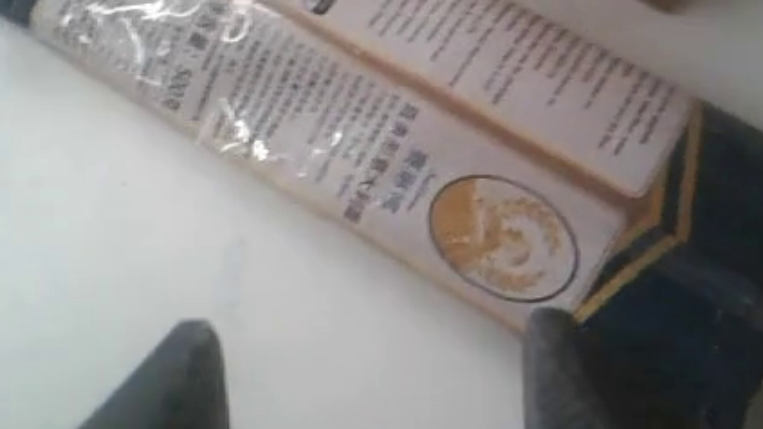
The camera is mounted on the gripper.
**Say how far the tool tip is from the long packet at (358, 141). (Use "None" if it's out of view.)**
Looks like 159 mm.

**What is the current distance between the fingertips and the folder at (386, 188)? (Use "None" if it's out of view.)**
None

